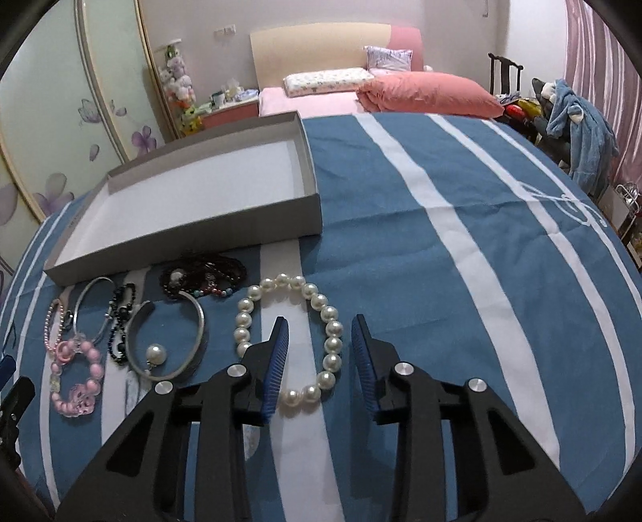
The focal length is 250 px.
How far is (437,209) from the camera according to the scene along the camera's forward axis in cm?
18.5

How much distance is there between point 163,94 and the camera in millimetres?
1397

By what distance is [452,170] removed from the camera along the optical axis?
0.733ft

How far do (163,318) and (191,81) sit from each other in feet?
7.443

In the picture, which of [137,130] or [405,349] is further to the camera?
[137,130]

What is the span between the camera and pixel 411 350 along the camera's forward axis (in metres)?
0.119

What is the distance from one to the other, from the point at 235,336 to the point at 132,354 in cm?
8.0

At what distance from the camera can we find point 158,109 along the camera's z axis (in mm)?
1462

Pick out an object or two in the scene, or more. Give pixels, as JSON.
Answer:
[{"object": "pearl strand", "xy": [291, 337]}]

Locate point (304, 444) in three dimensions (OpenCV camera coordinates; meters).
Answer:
(-0.008, 0.087, 0.094)

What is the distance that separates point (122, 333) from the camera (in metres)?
0.131

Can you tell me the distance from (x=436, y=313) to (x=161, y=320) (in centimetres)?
17.7

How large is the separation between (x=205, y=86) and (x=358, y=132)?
207.9cm

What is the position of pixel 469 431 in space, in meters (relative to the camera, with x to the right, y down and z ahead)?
(0.042, 0.048, 0.047)

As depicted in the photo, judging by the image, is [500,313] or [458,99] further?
[458,99]

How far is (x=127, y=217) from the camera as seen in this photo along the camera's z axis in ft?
0.740

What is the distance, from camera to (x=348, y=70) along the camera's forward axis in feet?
5.020

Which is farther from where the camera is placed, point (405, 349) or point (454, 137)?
point (454, 137)
